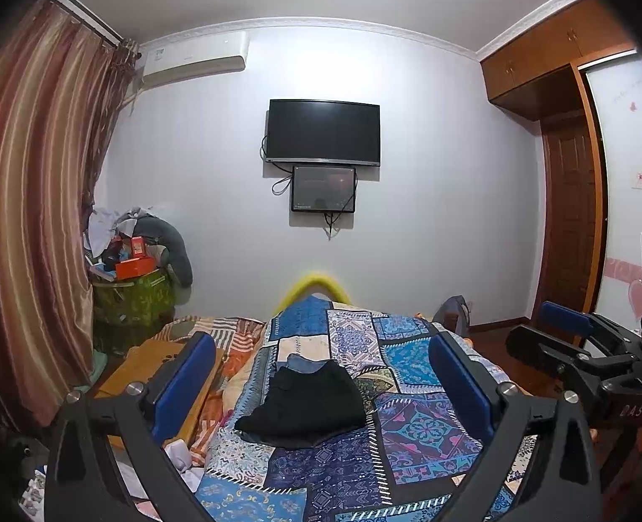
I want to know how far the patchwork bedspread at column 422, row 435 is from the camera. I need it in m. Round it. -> Roughly 0.4 metres.
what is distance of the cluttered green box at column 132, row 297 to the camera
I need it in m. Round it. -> Roughly 1.2 metres.
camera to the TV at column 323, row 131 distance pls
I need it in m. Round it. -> Roughly 1.4 metres.
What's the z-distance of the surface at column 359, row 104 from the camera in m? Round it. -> Roughly 1.4 metres.
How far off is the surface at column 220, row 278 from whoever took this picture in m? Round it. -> Roughly 1.6 metres.
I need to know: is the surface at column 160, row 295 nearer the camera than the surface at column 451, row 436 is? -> No.
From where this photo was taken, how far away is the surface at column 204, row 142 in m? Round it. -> Roughly 1.5 metres.
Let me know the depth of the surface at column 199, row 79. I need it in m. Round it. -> Roughly 1.4 metres.
